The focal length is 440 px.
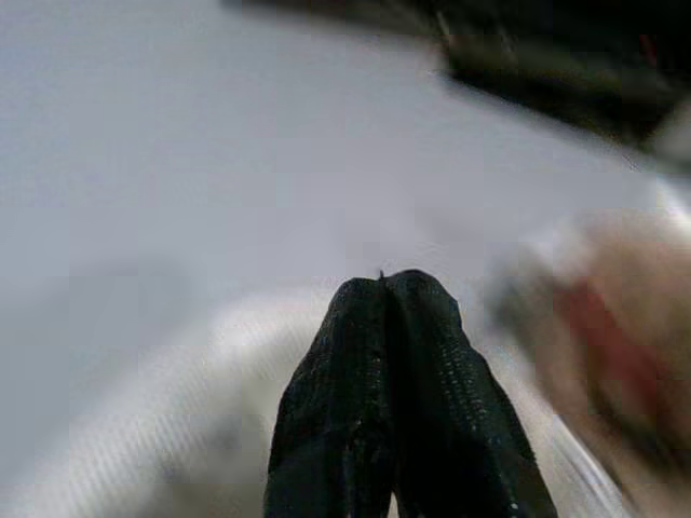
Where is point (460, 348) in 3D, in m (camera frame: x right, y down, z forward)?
(0.018, 0.015, 0.068)

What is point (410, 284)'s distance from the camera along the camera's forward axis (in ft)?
0.280

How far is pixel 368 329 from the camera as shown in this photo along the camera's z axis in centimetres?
7.2

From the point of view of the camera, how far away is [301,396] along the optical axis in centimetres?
6.4

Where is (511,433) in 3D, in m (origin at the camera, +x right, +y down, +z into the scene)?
(0.023, 0.025, 0.059)

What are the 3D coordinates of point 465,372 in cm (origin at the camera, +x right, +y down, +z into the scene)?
(1.8, 1.8, 6.4)

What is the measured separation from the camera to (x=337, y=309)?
0.262ft

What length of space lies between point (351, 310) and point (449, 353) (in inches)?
0.74

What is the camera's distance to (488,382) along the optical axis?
64mm

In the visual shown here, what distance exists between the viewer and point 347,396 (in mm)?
60

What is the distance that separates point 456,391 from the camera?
62 mm

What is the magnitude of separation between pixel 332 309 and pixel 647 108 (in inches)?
43.34

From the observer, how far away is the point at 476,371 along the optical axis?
2.55 inches

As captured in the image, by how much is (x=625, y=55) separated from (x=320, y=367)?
1.206 metres

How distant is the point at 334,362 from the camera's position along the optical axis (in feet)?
0.213
